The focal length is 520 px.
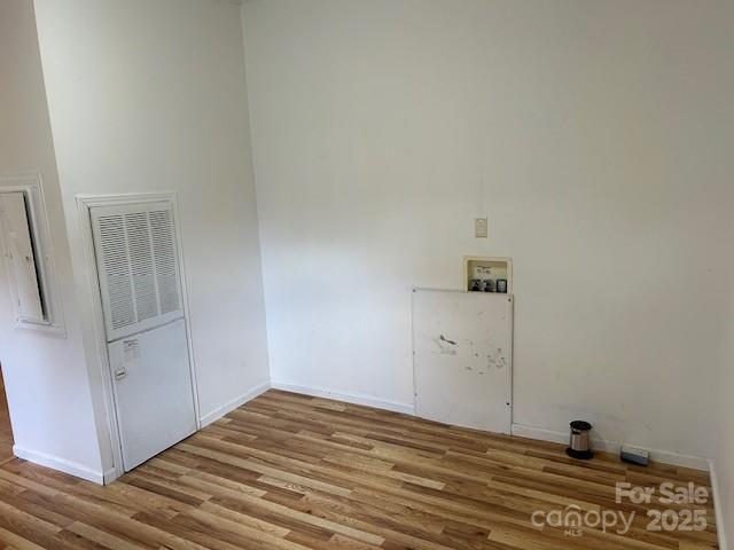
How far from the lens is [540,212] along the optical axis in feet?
9.56

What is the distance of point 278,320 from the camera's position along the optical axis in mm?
3990

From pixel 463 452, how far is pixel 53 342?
241cm

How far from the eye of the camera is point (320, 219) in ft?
11.9

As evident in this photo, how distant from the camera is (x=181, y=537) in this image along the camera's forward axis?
2.42m

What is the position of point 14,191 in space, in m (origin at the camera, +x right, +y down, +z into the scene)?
(-1.88, -0.44, 2.74)

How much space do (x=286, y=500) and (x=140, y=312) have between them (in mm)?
1353

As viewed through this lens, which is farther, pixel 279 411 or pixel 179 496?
pixel 279 411

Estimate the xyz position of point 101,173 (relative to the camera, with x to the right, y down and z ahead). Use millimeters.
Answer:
(-1430, -547, 2779)

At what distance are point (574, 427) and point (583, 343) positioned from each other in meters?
0.48

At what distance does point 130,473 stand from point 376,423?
1518 mm

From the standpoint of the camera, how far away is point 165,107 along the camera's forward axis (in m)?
3.12

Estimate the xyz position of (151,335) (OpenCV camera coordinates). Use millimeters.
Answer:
(-1284, 360, 3082)

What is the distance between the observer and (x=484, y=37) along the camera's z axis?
290 centimetres

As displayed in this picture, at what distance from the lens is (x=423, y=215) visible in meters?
3.26

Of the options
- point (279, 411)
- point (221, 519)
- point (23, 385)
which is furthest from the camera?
point (279, 411)

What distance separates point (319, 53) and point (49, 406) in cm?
273

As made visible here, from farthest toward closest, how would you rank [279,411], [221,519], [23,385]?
[279,411]
[23,385]
[221,519]

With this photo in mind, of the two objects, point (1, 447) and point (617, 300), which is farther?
point (1, 447)

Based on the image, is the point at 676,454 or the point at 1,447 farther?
the point at 1,447

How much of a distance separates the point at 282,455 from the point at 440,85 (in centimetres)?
241

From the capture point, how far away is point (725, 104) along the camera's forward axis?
2414 mm

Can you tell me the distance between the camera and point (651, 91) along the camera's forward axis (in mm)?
2557
